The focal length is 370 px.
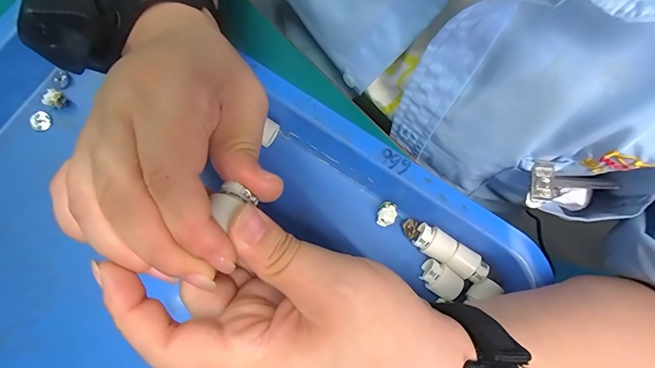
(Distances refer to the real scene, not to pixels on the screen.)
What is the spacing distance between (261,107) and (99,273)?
0.098m

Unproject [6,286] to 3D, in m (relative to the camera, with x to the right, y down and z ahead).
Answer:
(-0.232, 0.074, 0.253)

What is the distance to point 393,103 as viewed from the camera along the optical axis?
0.873ft

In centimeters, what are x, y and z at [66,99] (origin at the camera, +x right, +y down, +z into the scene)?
(-20.4, -6.6, 28.0)

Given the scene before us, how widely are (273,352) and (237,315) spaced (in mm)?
22

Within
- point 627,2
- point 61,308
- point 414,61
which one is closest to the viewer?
point 627,2

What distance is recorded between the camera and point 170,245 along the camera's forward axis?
0.130 metres

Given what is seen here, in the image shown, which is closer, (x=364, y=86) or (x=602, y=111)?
(x=602, y=111)

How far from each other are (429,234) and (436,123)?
79 millimetres

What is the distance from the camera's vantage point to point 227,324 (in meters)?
0.136

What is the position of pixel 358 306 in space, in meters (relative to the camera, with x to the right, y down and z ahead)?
(0.011, 0.045, 0.132)

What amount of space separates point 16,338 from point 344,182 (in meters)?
0.263

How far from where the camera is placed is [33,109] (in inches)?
10.93

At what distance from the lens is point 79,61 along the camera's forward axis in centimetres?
17.8

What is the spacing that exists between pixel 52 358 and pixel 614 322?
354mm

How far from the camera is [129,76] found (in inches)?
5.38

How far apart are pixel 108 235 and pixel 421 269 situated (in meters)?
0.216

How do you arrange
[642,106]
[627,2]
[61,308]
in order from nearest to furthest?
1. [627,2]
2. [642,106]
3. [61,308]

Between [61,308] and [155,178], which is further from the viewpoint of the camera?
[61,308]

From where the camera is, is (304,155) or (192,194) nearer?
(192,194)

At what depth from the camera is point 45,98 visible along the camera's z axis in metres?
0.269

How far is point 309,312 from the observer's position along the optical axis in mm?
138

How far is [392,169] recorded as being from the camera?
0.255 metres
